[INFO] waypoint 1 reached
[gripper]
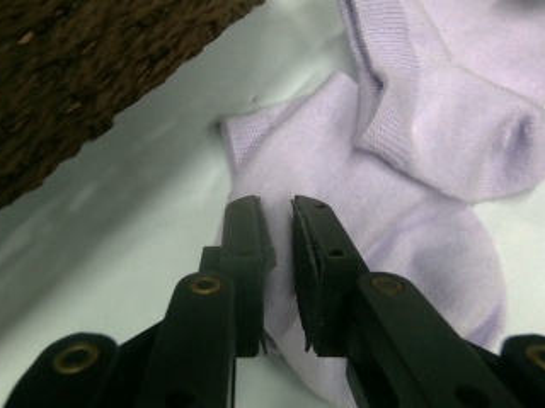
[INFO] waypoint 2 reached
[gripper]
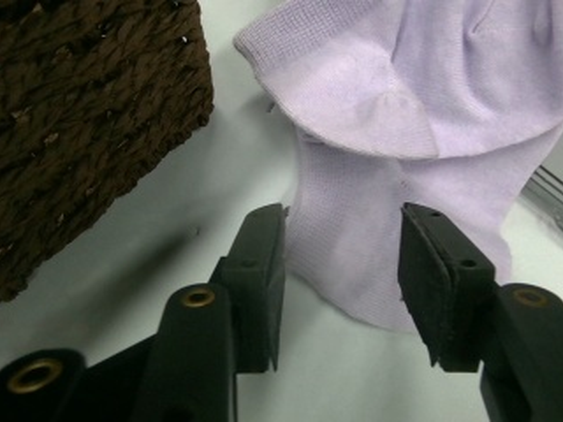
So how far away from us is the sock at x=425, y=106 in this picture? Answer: 0.114 m
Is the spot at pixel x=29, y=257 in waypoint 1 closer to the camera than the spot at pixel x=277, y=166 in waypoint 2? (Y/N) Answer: Y
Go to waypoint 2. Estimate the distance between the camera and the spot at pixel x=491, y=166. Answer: 0.116 m
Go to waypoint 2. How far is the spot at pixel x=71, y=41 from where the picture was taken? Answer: 0.076 m
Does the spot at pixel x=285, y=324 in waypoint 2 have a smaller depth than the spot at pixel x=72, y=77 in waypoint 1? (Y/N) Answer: N
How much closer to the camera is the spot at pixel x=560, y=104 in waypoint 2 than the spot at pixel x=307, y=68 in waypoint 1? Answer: 0.029 m
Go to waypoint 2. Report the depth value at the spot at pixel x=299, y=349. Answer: 0.118 m
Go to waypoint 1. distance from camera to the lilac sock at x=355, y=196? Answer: 0.106 m
